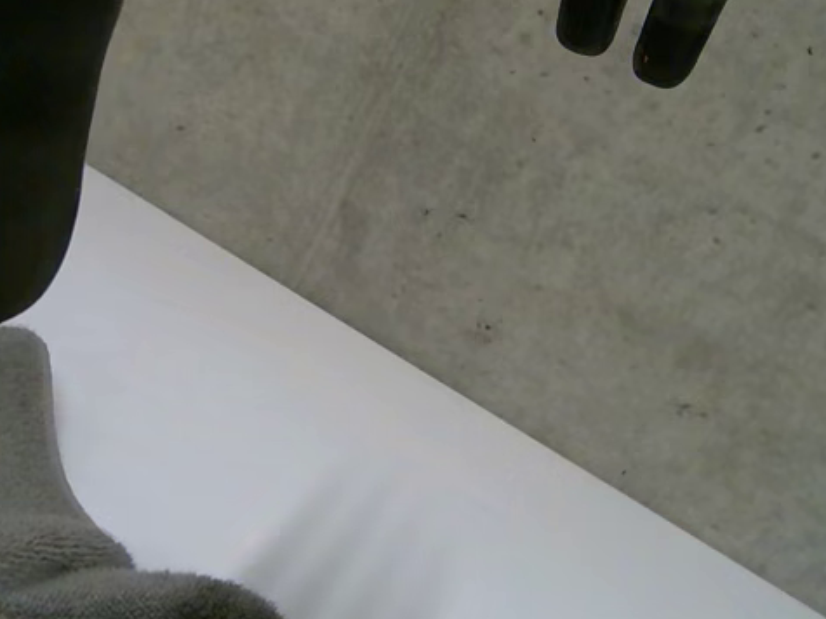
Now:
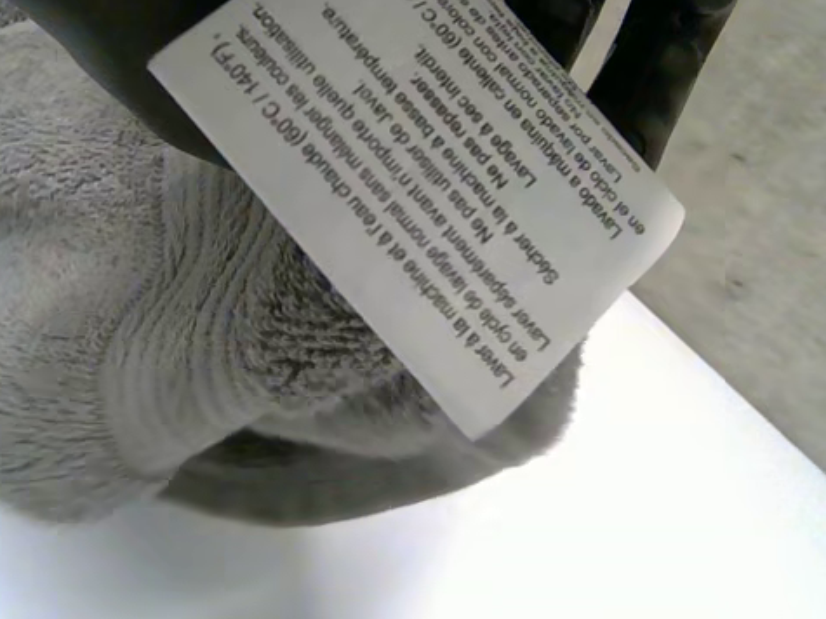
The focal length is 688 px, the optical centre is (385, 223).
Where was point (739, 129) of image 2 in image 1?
[456, 191]
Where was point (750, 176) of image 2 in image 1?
[474, 230]
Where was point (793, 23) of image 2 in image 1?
[476, 95]
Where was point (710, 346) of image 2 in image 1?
[479, 390]
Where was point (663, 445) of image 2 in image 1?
[454, 498]
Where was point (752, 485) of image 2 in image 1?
[538, 509]
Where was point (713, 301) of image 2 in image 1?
[472, 348]
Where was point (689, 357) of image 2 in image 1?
[463, 405]
